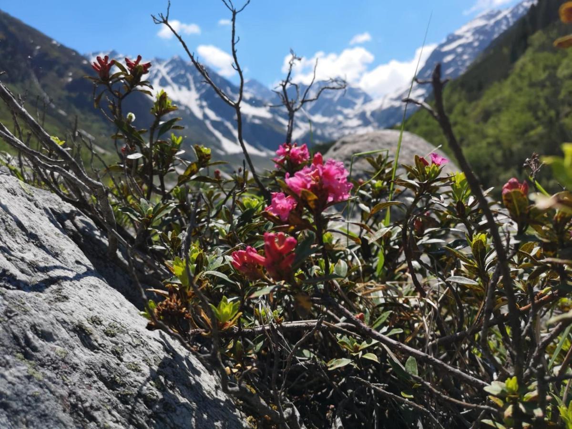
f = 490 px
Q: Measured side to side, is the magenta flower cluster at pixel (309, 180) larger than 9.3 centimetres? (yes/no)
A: no
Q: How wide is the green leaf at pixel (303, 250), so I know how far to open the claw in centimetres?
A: The width of the green leaf at pixel (303, 250) is 1.1 centimetres.
